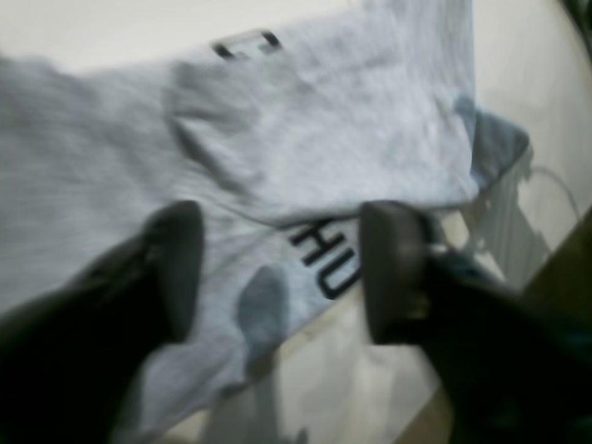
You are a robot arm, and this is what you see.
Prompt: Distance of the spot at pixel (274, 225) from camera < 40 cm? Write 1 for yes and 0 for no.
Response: 1

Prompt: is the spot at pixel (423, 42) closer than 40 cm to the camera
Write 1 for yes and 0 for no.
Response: 1

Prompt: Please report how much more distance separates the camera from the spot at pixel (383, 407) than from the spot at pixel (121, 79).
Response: Approx. 7.2 cm.

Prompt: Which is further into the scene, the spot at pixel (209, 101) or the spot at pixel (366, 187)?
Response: The spot at pixel (366, 187).

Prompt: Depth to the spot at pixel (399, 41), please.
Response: Approx. 20.3 cm.

